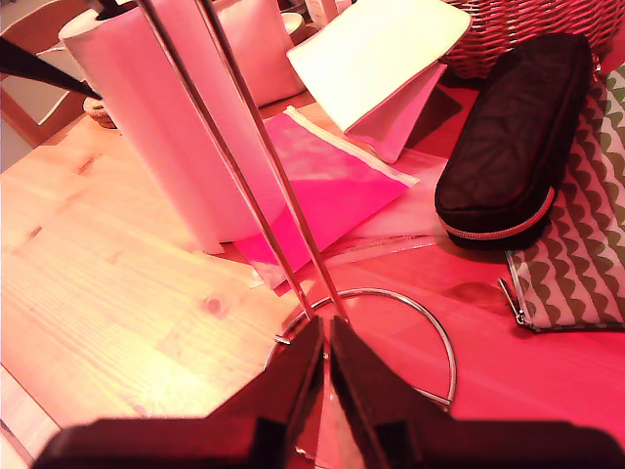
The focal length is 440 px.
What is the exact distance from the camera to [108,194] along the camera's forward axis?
0.58m

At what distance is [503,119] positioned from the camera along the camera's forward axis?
35.4cm

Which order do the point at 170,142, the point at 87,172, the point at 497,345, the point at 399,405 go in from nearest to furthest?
1. the point at 399,405
2. the point at 497,345
3. the point at 170,142
4. the point at 87,172

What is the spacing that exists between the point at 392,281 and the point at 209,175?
0.18 metres

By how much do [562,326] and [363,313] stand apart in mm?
132

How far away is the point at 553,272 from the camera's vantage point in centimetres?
29.2

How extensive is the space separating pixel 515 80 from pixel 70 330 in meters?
0.46

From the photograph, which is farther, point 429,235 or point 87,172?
point 87,172

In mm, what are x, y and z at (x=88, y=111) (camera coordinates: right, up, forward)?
(-377, 204, 726)

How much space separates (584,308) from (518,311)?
0.04 metres

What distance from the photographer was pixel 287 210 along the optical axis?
0.44 metres

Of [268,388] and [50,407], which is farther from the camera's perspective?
[50,407]

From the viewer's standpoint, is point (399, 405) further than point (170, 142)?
No

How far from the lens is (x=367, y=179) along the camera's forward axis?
43.7cm

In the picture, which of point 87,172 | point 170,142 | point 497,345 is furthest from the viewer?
point 87,172

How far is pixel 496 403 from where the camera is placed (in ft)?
0.87

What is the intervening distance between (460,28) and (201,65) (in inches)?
9.07

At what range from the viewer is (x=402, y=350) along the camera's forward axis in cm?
30.7

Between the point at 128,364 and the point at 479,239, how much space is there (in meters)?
0.30

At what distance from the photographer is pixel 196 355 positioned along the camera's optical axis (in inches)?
14.07

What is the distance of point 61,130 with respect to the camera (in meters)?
0.79

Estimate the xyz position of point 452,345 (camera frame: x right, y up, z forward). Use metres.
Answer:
(0.090, -0.073, 0.298)

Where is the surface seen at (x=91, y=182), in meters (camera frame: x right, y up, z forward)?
(-0.317, 0.076, 0.618)
